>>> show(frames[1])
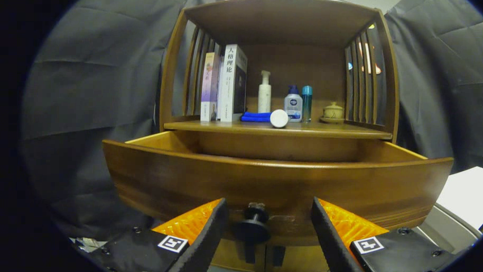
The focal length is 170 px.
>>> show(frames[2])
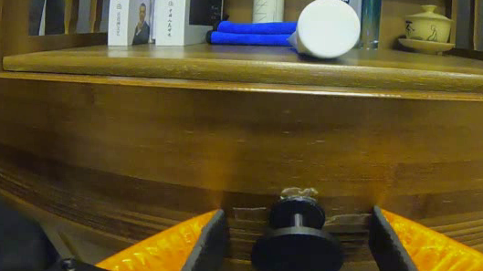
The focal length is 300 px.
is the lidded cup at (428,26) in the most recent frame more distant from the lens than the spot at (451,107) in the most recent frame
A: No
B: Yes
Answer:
B
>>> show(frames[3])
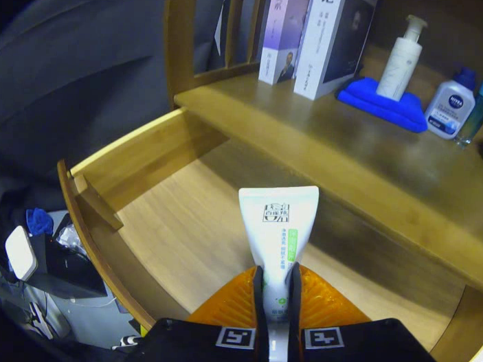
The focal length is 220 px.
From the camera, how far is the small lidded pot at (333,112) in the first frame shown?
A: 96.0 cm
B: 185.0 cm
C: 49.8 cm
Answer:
C
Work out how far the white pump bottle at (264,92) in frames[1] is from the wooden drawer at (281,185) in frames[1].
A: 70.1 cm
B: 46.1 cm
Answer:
B
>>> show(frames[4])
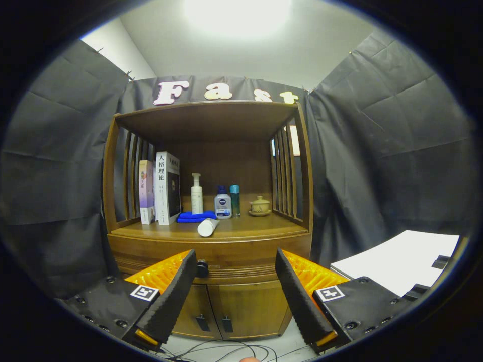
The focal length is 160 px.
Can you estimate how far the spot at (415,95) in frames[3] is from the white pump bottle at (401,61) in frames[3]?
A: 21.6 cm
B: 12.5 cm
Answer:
B
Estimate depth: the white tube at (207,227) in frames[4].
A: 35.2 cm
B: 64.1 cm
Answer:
A
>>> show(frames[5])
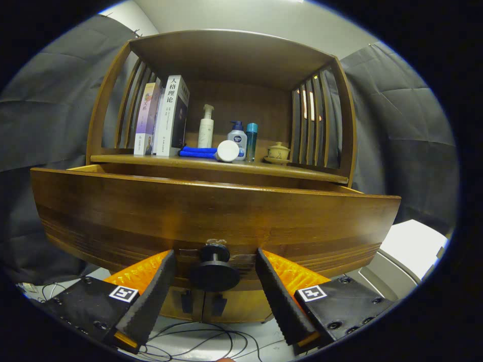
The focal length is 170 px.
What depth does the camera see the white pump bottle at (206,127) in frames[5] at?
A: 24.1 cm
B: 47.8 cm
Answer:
B
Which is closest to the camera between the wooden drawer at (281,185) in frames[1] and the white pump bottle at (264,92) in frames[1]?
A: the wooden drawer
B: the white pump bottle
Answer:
A
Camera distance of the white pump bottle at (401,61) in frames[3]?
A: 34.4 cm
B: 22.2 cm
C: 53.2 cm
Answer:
B
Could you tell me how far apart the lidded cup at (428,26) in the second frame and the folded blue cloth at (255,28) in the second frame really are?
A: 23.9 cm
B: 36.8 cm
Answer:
A
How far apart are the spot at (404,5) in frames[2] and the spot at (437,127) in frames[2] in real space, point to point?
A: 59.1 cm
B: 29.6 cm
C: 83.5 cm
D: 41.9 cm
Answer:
D
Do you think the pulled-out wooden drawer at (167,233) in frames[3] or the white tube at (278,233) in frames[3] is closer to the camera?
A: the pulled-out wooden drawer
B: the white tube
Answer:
B
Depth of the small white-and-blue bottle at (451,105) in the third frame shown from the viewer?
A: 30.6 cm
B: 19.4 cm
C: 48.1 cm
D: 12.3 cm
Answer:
B
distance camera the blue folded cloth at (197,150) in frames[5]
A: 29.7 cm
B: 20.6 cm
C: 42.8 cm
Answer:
C
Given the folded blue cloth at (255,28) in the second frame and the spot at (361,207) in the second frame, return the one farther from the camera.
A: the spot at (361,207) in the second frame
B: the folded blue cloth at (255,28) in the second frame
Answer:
B
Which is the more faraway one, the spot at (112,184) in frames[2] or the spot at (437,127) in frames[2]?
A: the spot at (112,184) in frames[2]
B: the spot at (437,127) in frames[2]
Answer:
A
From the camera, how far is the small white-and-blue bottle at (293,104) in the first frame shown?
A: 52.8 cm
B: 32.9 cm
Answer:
A
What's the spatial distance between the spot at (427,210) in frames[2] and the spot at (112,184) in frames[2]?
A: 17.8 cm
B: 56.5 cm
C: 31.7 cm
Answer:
A
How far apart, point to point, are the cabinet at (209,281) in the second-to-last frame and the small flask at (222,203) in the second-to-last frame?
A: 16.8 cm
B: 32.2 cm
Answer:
B
